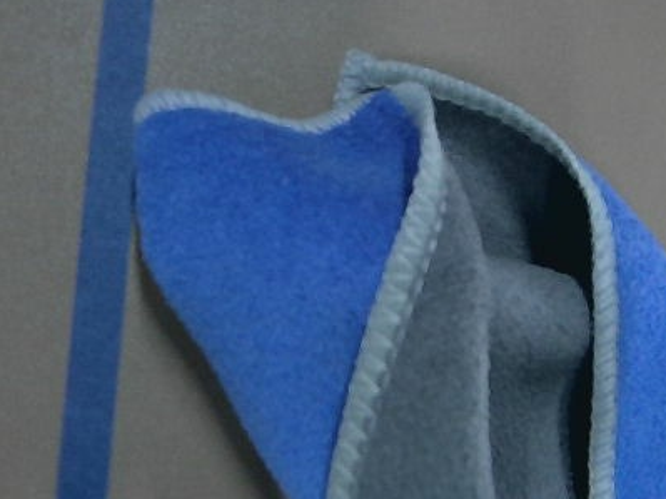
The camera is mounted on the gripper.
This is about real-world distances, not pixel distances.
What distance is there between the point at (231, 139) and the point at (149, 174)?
The point at (231, 139) and the point at (149, 174) are 20 mm apart.

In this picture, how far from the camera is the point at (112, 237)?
The point at (112, 237) has a depth from the camera of 169 mm.

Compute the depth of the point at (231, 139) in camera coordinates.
Along the camera's viewing axis, the point at (231, 139) is 156 mm out.

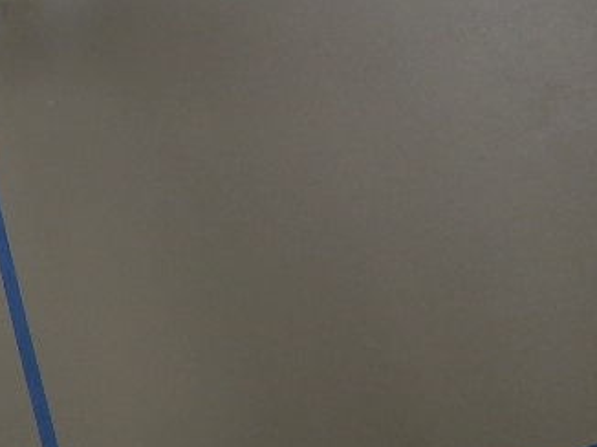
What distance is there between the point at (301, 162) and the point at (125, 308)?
The point at (301, 162) and the point at (125, 308) are 137 mm apart.

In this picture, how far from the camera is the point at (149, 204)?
The point at (149, 204) has a depth from the camera of 518 mm.

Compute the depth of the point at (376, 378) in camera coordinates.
Along the camera's viewing axis, the point at (376, 378) is 456 mm out.

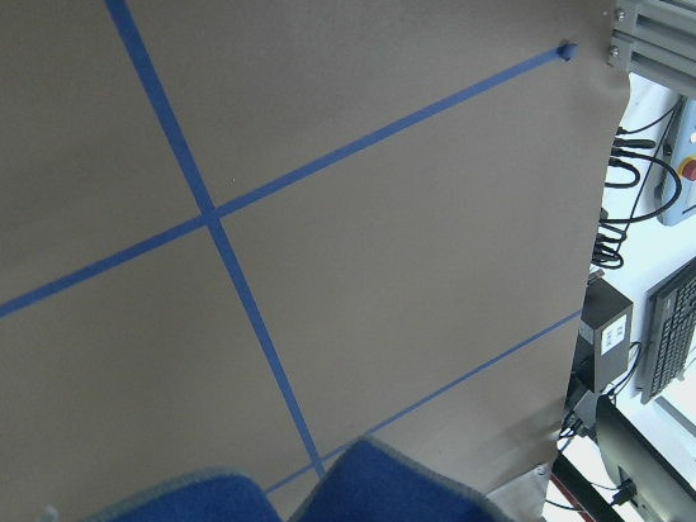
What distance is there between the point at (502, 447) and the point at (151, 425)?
The point at (502, 447) and the point at (151, 425) are 621 mm apart.

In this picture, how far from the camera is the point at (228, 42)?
The point at (228, 42) has a depth from the camera of 351 mm.

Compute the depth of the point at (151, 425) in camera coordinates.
Along the camera's viewing axis, the point at (151, 425) is 517 mm out.

